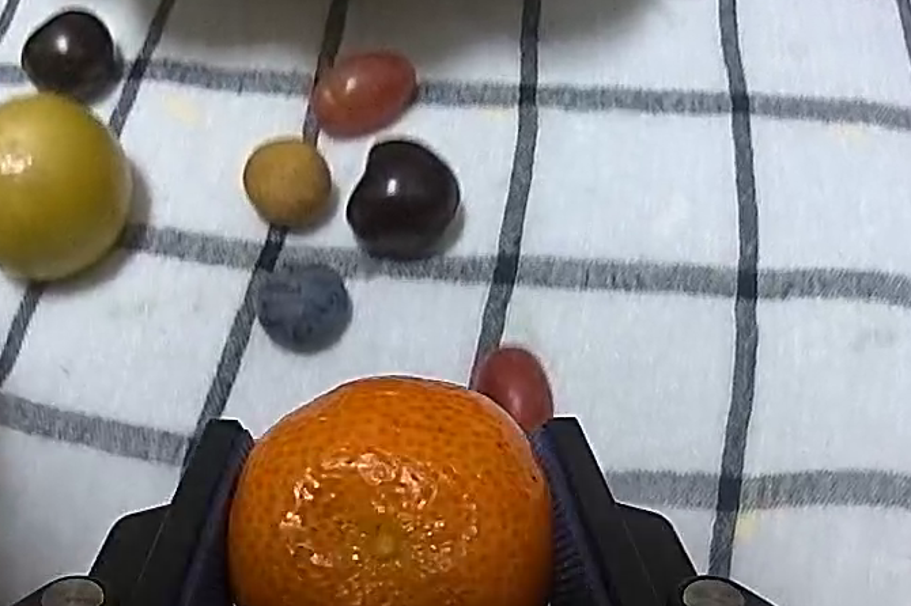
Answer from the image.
Cropping steadily from the left border, which object starts losing pixels first: the dark fruit located at (405, 197) or the green fruit located at (36, 180)?
=> the green fruit
To push the dark fruit located at (405, 197) away from the green fruit located at (36, 180), which side of the dark fruit located at (405, 197) does my hand go on, left or right, from the camera's view?
=> left
